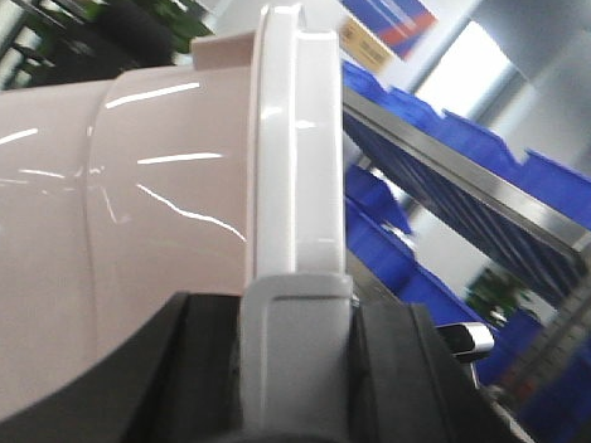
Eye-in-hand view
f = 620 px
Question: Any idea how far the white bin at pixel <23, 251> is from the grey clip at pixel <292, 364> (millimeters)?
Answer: 100mm

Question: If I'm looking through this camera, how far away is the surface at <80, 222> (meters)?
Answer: 0.164m

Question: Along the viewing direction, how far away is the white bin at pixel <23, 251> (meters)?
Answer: 0.163m

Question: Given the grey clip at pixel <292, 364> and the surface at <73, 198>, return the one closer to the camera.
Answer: the grey clip at pixel <292, 364>

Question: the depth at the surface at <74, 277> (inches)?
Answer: 6.4in

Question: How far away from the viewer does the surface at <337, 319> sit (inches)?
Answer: 3.8in

